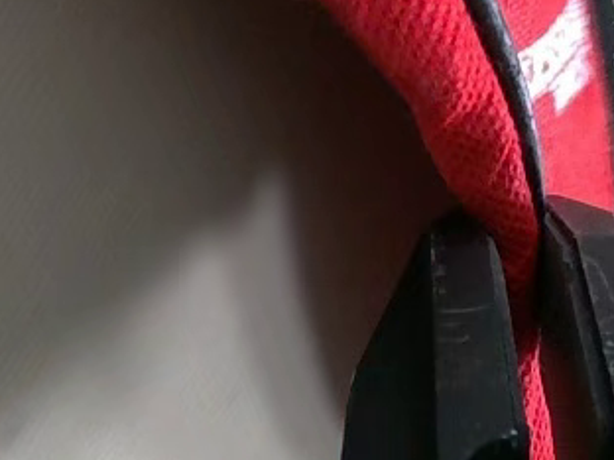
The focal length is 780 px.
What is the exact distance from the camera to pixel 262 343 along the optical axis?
0.413ft

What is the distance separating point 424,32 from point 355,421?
35 millimetres

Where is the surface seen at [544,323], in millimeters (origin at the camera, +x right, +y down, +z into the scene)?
(25, 10, 79)

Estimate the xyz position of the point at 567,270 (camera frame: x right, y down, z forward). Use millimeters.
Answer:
(25, 4, 73)

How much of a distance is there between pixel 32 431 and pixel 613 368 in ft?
0.226

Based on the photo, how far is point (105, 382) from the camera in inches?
4.22

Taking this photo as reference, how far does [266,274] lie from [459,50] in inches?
2.41

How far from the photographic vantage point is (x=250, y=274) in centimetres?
12.1

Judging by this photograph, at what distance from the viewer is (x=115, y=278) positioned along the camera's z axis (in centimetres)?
10.4

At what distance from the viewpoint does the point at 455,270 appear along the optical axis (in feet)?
0.243

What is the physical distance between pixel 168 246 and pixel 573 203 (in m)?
0.054

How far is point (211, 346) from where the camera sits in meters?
0.119

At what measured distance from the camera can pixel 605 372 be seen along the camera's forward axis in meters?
0.063

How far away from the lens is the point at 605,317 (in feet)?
0.220

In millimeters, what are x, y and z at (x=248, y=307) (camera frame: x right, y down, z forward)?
(-8, 12, 122)

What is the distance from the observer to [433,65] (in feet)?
0.233
